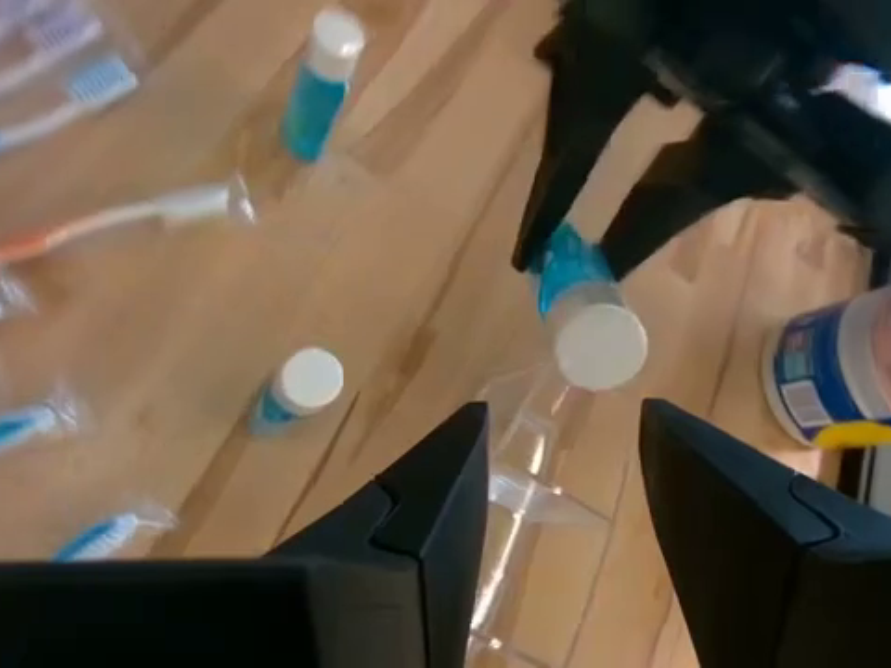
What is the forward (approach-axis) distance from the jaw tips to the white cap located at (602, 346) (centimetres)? The white cap located at (602, 346): 3.8 centimetres.
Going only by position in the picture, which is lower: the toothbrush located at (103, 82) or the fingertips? The fingertips are lower in the picture.
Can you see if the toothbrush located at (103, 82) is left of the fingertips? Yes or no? Yes.
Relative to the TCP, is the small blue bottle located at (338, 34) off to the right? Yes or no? No.
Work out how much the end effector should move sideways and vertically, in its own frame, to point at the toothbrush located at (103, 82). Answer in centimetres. Shift 21.3 centimetres left and 6.6 centimetres up.
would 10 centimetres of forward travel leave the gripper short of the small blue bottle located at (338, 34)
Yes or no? Yes.
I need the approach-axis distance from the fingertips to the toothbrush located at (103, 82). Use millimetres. Around 219 millimetres to go.
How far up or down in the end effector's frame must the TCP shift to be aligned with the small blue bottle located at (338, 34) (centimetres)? Shift 8.4 centimetres up.
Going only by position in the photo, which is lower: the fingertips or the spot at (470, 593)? The spot at (470, 593) is lower in the photo.
